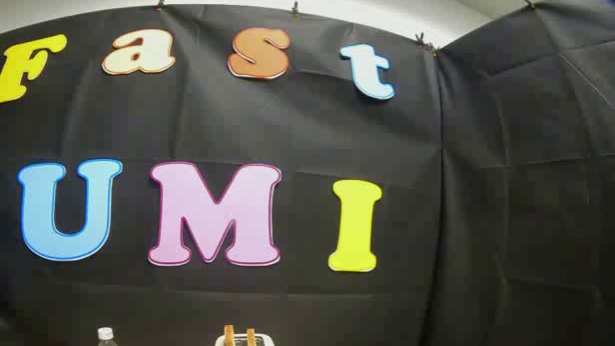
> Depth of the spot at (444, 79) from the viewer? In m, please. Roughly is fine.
Roughly 1.12 meters.
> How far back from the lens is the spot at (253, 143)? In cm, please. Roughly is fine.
Roughly 87 centimeters.
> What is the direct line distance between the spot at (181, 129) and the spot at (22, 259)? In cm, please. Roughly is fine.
Roughly 60 centimeters.
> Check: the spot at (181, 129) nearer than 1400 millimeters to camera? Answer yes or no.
Yes.
